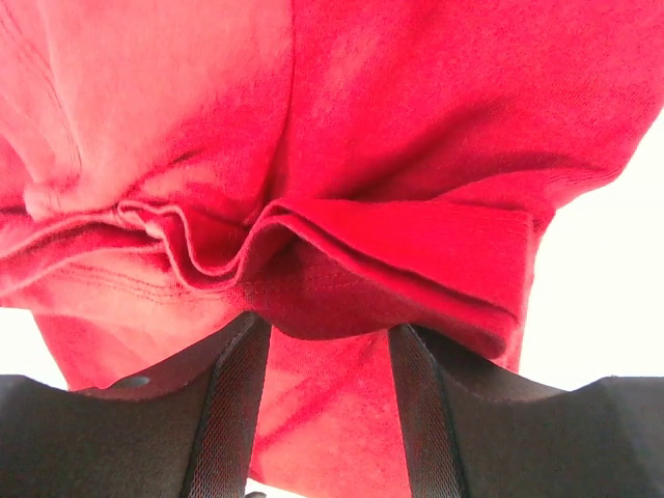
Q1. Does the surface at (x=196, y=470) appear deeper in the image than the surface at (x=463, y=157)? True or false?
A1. false

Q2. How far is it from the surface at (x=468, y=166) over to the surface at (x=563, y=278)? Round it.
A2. roughly 0.05 m

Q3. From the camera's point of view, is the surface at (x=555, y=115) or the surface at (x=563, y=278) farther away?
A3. the surface at (x=563, y=278)

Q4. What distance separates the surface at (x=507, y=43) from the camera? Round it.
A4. roughly 0.09 m

